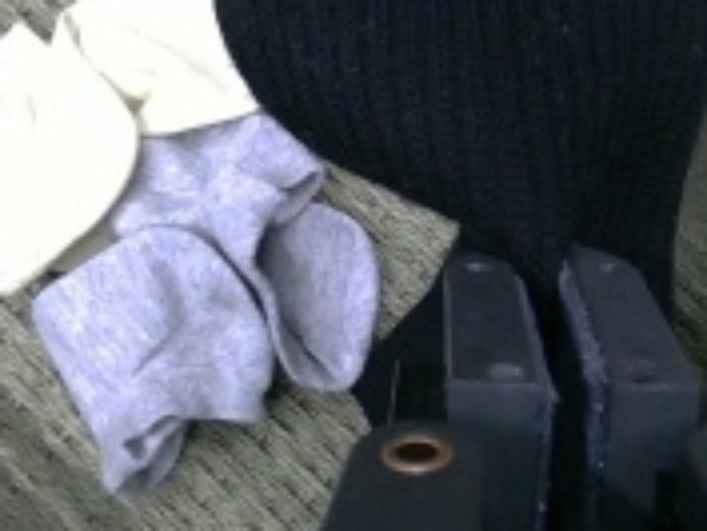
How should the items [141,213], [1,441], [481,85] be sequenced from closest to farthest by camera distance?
[481,85] → [141,213] → [1,441]

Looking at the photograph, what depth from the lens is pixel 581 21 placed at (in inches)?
4.08

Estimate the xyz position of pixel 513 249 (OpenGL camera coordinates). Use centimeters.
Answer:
(2.1, 0.2, -11.2)

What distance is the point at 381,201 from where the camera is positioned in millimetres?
319

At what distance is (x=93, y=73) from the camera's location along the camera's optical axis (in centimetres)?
32.1

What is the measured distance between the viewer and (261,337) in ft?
0.953

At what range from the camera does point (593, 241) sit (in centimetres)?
11.8

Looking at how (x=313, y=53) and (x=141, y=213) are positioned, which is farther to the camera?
(x=141, y=213)

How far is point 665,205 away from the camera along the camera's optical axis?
126mm

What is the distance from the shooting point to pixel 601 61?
0.106 metres

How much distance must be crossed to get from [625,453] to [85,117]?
0.276m

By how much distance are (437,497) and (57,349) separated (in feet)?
0.859

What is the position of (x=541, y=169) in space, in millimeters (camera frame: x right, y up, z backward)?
(24, 12, -108)

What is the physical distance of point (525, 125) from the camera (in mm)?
105

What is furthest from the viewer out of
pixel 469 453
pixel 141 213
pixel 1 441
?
pixel 1 441

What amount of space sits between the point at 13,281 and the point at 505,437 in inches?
10.53

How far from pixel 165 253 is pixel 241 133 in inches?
2.12

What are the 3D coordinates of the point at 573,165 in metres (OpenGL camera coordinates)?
(0.028, 0.013, -0.109)

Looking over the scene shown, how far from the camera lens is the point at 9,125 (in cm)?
33.4

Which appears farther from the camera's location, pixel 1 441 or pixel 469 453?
pixel 1 441

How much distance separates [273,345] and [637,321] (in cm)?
21.3

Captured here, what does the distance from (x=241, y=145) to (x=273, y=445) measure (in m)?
0.107

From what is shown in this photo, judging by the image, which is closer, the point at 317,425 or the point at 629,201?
the point at 629,201
